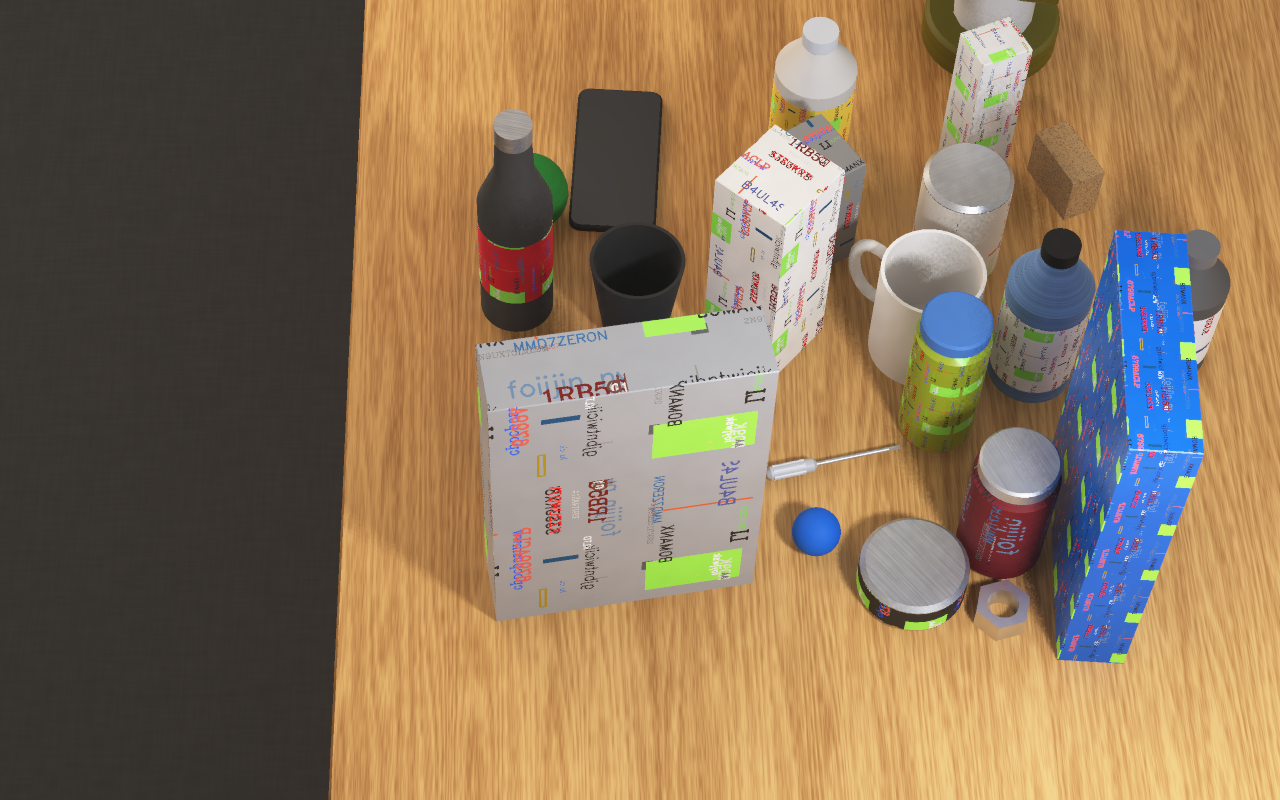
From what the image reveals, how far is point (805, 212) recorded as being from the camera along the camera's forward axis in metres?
1.953

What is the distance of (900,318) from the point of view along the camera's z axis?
80.75 inches

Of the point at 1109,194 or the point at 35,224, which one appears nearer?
the point at 1109,194

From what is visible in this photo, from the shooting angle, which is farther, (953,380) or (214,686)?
(214,686)

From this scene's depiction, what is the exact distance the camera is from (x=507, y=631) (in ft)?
6.504

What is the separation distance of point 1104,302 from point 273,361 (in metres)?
1.414

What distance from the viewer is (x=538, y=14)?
91.72 inches

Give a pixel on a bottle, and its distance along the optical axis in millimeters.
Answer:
(814,79), 2140 millimeters

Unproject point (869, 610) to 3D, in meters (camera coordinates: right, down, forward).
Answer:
(0.177, 0.162, 1.994)

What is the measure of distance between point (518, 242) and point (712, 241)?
15.3 centimetres

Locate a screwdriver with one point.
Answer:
(812, 464)

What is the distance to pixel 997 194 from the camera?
6.855ft

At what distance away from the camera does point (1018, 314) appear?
2028 millimetres

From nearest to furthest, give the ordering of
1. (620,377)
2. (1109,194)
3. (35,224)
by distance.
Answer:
(620,377), (1109,194), (35,224)

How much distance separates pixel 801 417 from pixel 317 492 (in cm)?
99.2

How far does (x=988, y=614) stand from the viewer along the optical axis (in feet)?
6.490

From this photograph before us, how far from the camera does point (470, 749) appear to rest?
1927 mm

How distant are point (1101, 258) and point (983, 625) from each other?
382 mm

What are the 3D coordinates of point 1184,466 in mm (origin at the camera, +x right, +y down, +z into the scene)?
(367, 45, 1744)
